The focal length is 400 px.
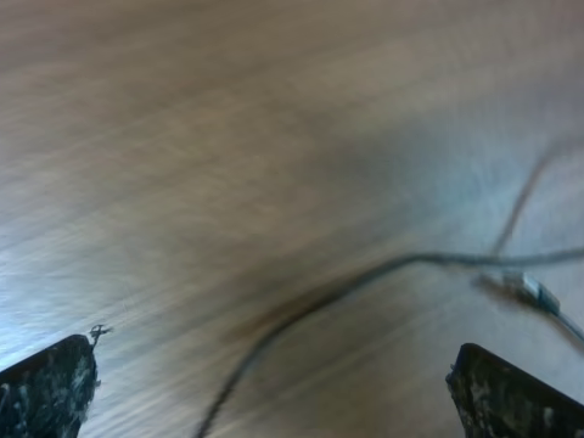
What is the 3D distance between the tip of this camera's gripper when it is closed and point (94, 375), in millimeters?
46

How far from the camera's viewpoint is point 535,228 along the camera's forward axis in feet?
0.72

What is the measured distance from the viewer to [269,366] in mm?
182

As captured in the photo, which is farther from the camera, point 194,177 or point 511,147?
point 511,147

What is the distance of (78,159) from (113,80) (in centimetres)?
4.1

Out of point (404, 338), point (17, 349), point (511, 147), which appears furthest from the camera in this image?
point (511, 147)

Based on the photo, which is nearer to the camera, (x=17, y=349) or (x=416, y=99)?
(x=17, y=349)

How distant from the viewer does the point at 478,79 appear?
0.22 metres

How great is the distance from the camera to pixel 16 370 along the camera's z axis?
0.07 m

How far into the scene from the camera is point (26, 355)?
16.1 centimetres

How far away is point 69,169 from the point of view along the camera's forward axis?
0.568 ft

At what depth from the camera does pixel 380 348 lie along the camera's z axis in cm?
19.4

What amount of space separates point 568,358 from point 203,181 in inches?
8.44

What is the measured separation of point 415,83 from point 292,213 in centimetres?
10.0

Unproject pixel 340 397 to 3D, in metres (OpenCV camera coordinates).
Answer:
(0.023, 0.084, 0.187)

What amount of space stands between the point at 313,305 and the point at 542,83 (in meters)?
0.19

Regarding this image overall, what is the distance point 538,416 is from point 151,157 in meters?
0.17

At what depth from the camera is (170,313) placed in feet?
0.57

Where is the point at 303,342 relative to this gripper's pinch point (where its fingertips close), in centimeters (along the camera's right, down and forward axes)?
(0.9, 2.4, 9.1)

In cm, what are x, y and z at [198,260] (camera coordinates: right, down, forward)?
(-4.3, 1.9, 18.0)

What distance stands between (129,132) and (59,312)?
0.09 m

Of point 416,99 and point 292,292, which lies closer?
point 292,292

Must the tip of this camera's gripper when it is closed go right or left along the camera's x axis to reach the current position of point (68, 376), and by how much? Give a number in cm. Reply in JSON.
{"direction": "left", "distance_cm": 4.4}

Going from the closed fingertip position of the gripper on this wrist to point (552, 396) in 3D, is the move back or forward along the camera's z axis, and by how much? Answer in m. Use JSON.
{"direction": "back", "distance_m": 0.027}

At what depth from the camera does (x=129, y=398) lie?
0.17 meters

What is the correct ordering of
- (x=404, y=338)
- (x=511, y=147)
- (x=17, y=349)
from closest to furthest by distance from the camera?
1. (x=17, y=349)
2. (x=404, y=338)
3. (x=511, y=147)

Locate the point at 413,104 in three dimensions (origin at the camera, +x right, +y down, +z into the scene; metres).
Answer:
(0.065, -0.062, 0.213)
